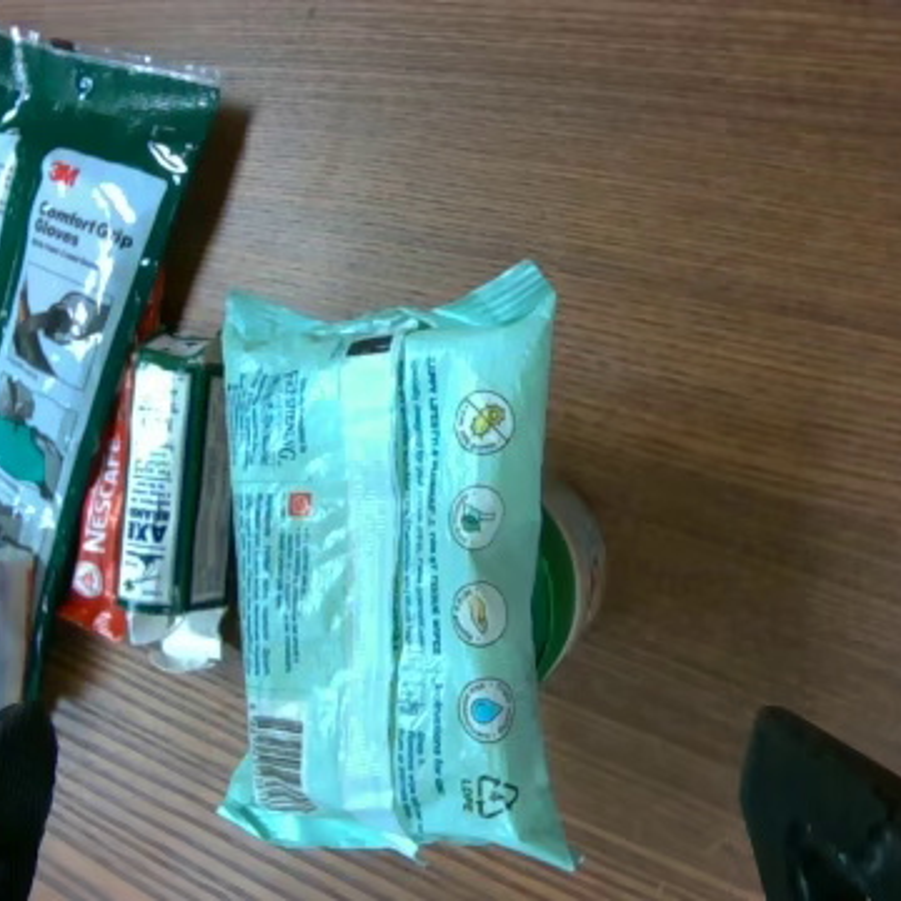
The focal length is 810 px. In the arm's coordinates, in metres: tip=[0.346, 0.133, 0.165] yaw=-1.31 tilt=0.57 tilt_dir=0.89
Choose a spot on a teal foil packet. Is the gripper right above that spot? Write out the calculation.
Teal foil packet: pixel (394, 576)
Spot straight below the gripper: (527, 631)
Offset right in the picture ≈ -0.026 m
Offset up in the picture ≈ 0.010 m
Picture right, in the arm's axes = (cos(yaw), sin(yaw)) = (cos(-1.31), sin(-1.31)) = (0.258, -0.966)
Picture up, in the arm's axes = (-sin(yaw), cos(yaw)) = (0.966, 0.258)
Move = offset right × picture right + offset up × picture up = -0.026 × (0.258, -0.966) + 0.010 × (0.966, 0.258) = (0.003, 0.028) m
New position = tip + move = (0.346, 0.133) + (0.003, 0.028) = (0.349, 0.161) m
Distance to move = √(0.003² + 0.028²) = 0.028 m
Lined up (within 0.02 m)? 0.028 ≥ 0.02, so no
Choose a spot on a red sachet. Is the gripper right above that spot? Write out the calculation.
Red sachet: pixel (111, 524)
Spot straight below the gripper: (527, 631)
Offset right in the picture ≈ -0.182 m
Offset up in the picture ≈ 0.010 m
Picture right, in the arm's axes = (cos(yaw), sin(yaw)) = (cos(-1.31), sin(-1.31)) = (0.258, -0.966)
Picture up, in the arm's axes = (-sin(yaw), cos(yaw)) = (0.966, 0.258)
Move = offset right × picture right + offset up × picture up = -0.182 × (0.258, -0.966) + 0.010 × (0.966, 0.258) = (-0.037, 0.178) m
New position = tip + move = (0.346, 0.133) + (-0.037, 0.178) = (0.309, 0.311) m
Distance to move = √((-0.037)² + 0.178²) = 0.182 m
Lined up (within 0.02 m)? 0.182 ≥ 0.02, so no
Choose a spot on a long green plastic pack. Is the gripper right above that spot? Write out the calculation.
Long green plastic pack: pixel (33, 329)
Spot straight below the gripper: (527, 631)
Offset right in the picture ≈ -0.218 m
Offset up in the picture ≈ 0.087 m
Picture right, in the arm's axes = (cos(yaw), sin(yaw)) = (cos(-1.31), sin(-1.31)) = (0.258, -0.966)
Picture up, in the arm's axes = (-sin(yaw), cos(yaw)) = (0.966, 0.258)
Move = offset right × picture right + offset up × picture up = -0.218 × (0.258, -0.966) + 0.087 × (0.966, 0.258) = (0.028, 0.233) m
New position = tip + move = (0.346, 0.133) + (0.028, 0.233) = (0.374, 0.366) m
Distance to move = √(0.028² + 0.233²) = 0.235 m
Lined up (within 0.02 m)? 0.235 ≥ 0.02, so no
